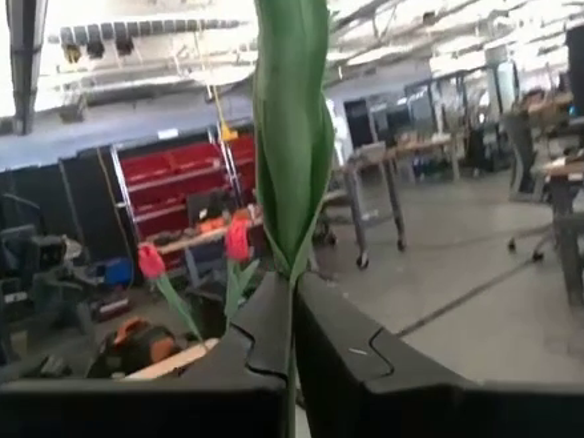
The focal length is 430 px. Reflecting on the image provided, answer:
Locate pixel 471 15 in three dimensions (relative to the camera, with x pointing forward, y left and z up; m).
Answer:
(4.933, -1.989, 2.274)

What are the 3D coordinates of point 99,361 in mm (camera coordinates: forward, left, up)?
(1927, 900, -663)

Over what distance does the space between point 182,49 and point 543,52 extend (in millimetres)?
3836

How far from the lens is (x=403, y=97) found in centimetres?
521.7

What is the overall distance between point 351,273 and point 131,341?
2330 mm

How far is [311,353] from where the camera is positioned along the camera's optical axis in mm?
84

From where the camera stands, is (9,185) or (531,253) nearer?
(531,253)

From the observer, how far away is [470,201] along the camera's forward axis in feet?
17.459

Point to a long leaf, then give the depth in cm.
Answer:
(293,133), 9.4 cm

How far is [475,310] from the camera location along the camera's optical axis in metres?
2.744

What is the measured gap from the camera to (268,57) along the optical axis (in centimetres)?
9.3

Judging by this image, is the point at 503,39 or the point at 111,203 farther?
the point at 503,39

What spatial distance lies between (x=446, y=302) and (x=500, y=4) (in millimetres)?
3619

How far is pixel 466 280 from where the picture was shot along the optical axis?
3.210 metres

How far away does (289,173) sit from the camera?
9.5 centimetres

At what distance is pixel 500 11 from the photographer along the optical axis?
4.809 metres

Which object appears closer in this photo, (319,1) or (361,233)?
(319,1)

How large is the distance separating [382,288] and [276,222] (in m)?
3.421
